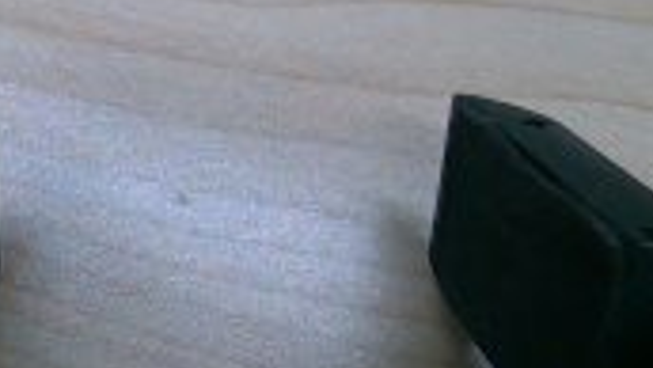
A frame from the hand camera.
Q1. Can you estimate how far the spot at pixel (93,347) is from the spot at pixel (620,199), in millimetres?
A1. roughly 60 mm

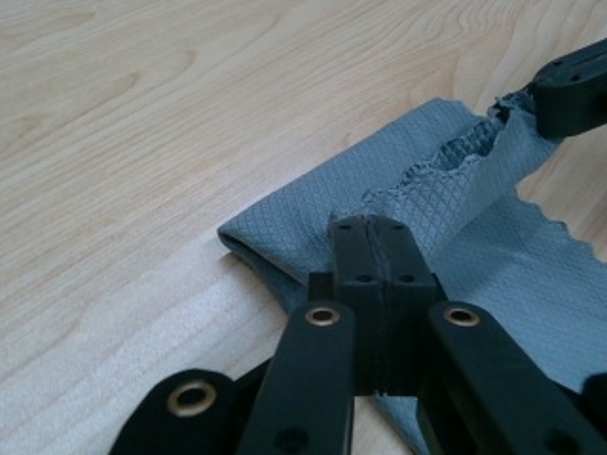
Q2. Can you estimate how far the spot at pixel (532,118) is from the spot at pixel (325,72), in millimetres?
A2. roughly 120 mm

